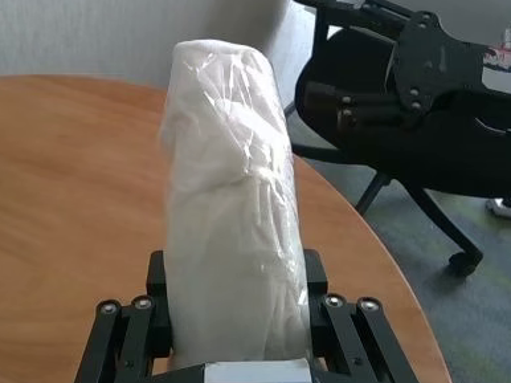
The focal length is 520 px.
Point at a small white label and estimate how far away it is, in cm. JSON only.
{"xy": [286, 371], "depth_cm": 11.0}
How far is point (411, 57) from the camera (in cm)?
33.9
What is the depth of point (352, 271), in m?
0.39
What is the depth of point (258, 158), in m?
0.15
